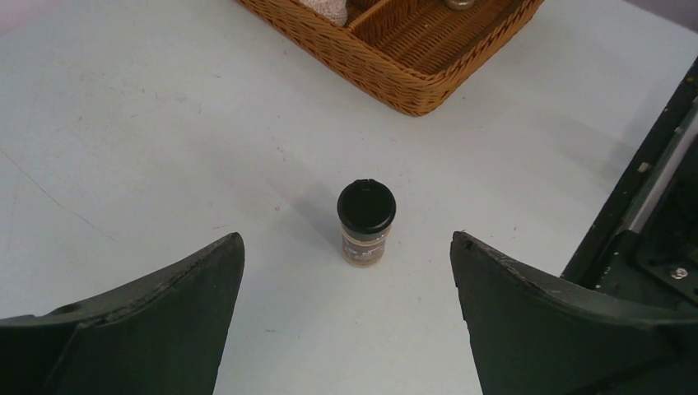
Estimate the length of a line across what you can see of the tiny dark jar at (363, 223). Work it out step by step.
True size: about 3.3 cm
Edges: (342, 223), (391, 223)
Apparent size = 391 - 342 = 49 px
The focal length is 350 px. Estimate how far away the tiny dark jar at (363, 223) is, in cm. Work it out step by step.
Distance = focal length * true size / apparent size = 350 * 3.3 / 49 = 23.6 cm
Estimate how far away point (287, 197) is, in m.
0.361
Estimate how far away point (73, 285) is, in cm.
32.5
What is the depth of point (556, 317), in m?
0.074
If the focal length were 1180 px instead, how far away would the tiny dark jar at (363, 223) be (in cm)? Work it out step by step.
Distance = focal length * true size / apparent size = 1180 * 3.3 / 49 = 79.5 cm
